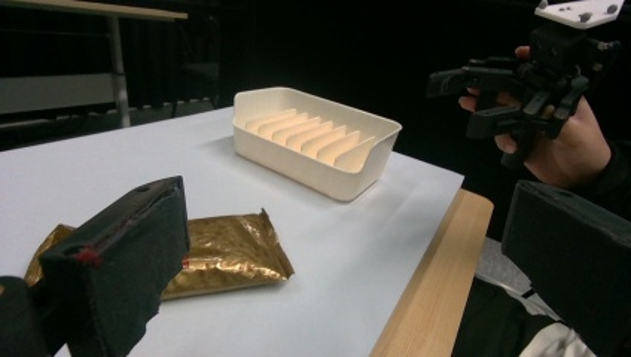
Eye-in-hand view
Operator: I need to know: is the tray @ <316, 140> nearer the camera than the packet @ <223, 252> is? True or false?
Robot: false
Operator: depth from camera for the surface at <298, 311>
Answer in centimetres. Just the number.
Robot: 27
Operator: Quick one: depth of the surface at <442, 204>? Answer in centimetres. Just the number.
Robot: 48
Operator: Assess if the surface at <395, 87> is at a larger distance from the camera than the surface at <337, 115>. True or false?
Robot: true
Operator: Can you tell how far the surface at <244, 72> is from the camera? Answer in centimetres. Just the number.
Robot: 159
